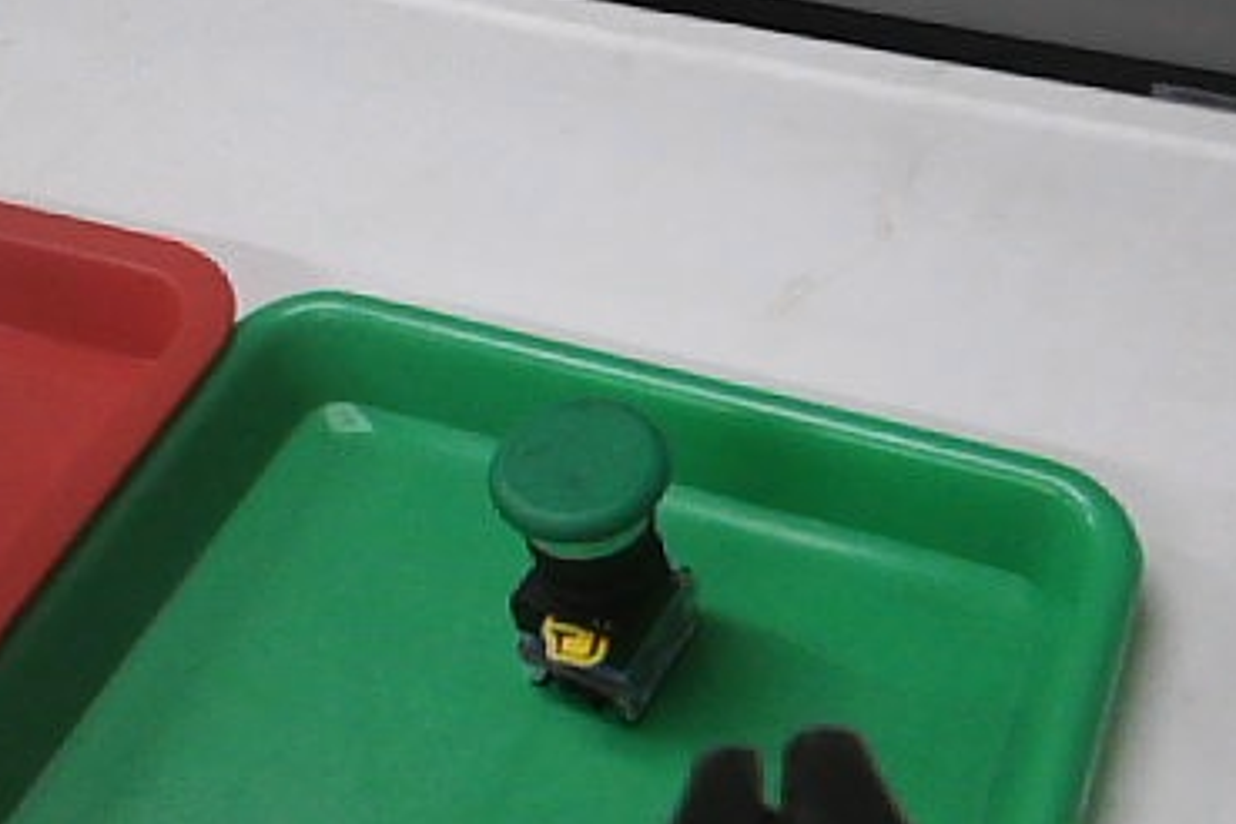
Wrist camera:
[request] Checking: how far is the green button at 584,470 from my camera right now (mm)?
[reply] 343 millimeters or so.
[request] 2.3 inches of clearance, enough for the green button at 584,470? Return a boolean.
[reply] true
